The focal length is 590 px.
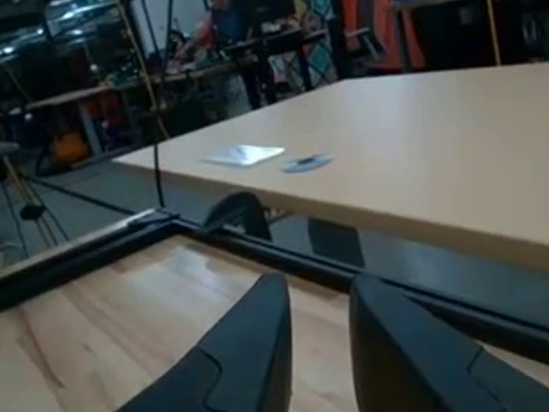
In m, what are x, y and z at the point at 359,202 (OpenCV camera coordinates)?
(0.095, -0.004, 0.667)

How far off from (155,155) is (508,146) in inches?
32.09

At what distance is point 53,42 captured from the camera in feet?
18.405

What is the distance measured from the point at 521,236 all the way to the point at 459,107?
59.1 cm

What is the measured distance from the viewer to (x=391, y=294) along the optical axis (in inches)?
3.77

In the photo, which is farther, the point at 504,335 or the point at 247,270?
the point at 247,270

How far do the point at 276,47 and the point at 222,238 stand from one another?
14.322ft

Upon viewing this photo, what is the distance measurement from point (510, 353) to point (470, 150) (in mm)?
407

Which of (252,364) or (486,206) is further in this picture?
(486,206)

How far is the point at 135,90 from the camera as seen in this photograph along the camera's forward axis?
5.669 m

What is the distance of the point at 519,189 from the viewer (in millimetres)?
579

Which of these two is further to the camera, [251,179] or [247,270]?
[251,179]

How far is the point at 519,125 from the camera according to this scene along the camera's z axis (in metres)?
0.817

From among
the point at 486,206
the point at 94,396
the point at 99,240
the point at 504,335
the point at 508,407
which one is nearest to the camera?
the point at 508,407

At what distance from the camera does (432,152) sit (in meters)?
0.790

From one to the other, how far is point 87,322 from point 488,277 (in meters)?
0.406

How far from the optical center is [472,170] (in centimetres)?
68.0

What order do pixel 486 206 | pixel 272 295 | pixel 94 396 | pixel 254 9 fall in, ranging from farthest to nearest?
pixel 254 9 → pixel 486 206 → pixel 94 396 → pixel 272 295

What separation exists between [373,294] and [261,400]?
39 mm

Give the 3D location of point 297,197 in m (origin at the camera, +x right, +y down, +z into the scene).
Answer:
(0.029, -0.012, 0.752)

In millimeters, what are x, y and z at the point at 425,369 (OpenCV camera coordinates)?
(18, 19, 69)

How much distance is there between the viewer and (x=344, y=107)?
133.1cm

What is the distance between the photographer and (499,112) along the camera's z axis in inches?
36.18
